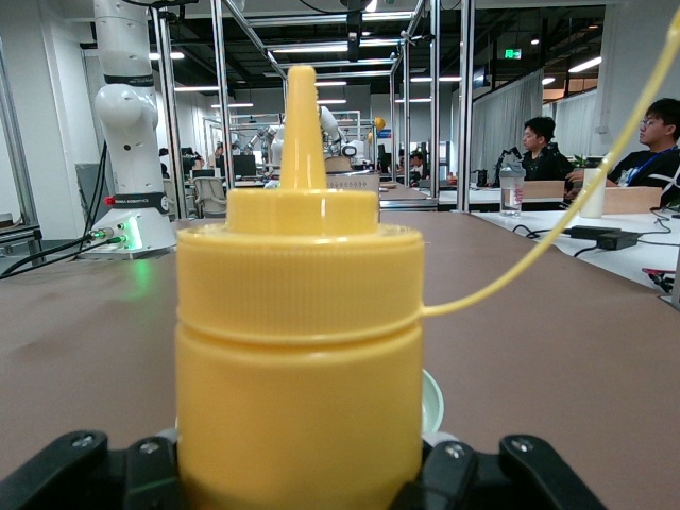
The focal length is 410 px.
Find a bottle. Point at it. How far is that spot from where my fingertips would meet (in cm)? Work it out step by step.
Where the fingertips would meet: pixel (315, 406), depth ≈ 16.4 cm
Bottle: pixel (303, 351), depth ≈ 7.7 cm
Ahead = object depth - fingertip depth = 7.7 - 16.4 = -8.7 cm
Right of the fingertips ≈ 0.3 cm
Down from the fingertips ≈ -4.2 cm
Straight-line distance = sqrt(ahead^2 + right^2 + down^2) = sqrt((-8.7)^2 + 0.3^2 + (-4.2)^2) = 9.7 cm
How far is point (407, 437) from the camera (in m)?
0.094
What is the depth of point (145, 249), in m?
0.989
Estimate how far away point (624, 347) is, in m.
0.437
